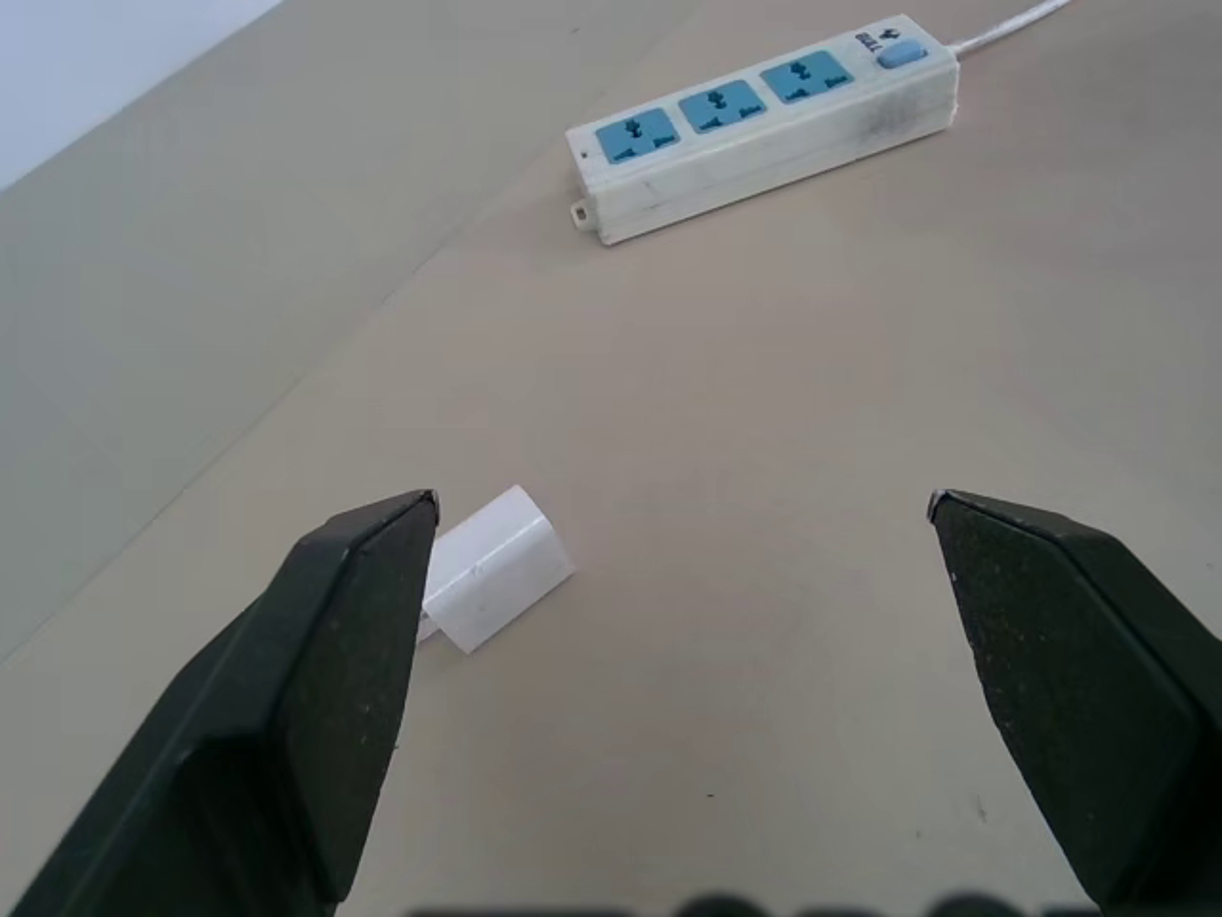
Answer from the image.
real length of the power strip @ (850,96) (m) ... 0.167
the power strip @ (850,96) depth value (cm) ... 32.1
